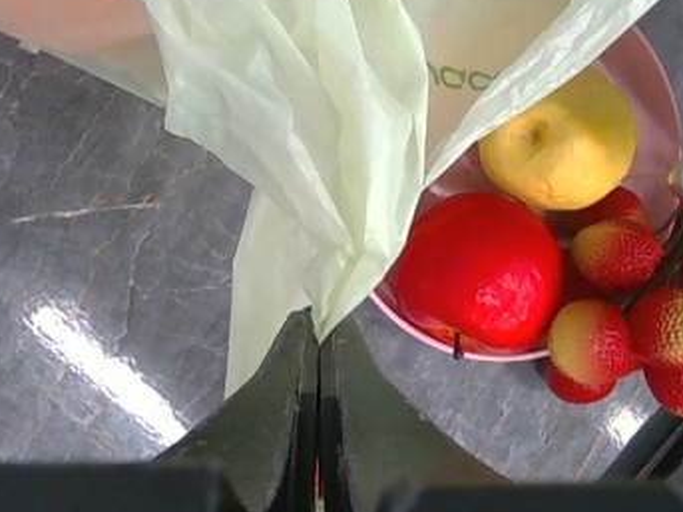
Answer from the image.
Along the viewing direction, how far away is the spot at <458, 295>?
A. 13.8 inches B. 9.5 inches
Answer: A.
Find the distance between the spot at <80, 367> and the camera.
A. 9.1 inches B. 14.8 inches
Answer: B.
Not the pixel distance, the real one: how far is the spot at <419, 277> from the spot at <458, 295>?
A. 0.8 inches B. 1.4 inches
Answer: A.
distance from camera to the spot at <100, 174>?
A. 8.6 inches B. 14.5 inches
Answer: B.
